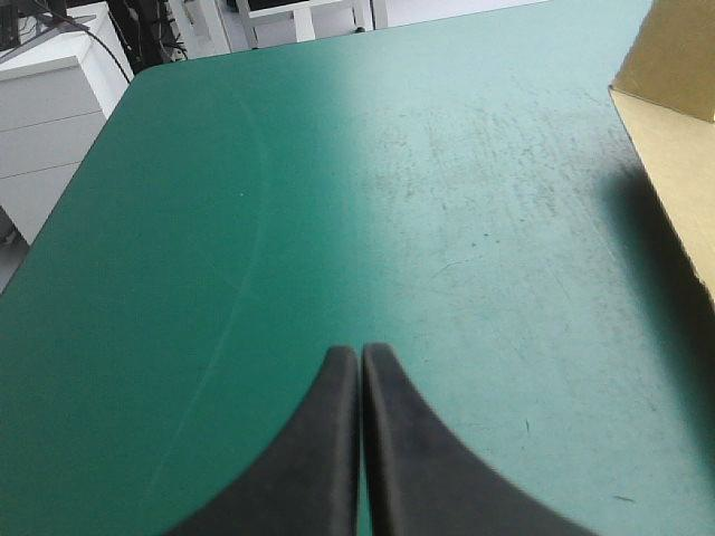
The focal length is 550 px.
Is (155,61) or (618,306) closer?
(618,306)

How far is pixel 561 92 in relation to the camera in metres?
0.535

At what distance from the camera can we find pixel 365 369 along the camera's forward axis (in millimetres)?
103

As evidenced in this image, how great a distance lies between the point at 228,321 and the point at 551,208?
0.246 m

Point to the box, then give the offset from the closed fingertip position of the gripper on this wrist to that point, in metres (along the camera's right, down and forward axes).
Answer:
(675,122), offset (0.221, -0.113, 0.266)

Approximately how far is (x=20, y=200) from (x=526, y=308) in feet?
5.747

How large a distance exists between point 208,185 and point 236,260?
4.52 inches

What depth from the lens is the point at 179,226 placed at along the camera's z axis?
462 millimetres

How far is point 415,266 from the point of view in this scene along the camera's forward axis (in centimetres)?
38.5

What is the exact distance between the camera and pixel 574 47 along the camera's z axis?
0.602m

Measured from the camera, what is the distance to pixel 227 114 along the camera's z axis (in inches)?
23.79

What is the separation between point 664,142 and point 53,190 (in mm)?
1726

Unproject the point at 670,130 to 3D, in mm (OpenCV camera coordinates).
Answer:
(215, -75, 378)

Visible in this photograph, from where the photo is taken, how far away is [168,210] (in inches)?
18.96

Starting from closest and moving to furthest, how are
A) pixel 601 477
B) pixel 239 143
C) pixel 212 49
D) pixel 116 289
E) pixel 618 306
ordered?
pixel 601 477 < pixel 618 306 < pixel 116 289 < pixel 239 143 < pixel 212 49

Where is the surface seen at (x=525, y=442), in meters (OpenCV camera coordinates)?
(0.087, 0.102, 0.280)

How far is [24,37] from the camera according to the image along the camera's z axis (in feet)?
5.305

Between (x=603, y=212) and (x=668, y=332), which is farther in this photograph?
(x=603, y=212)
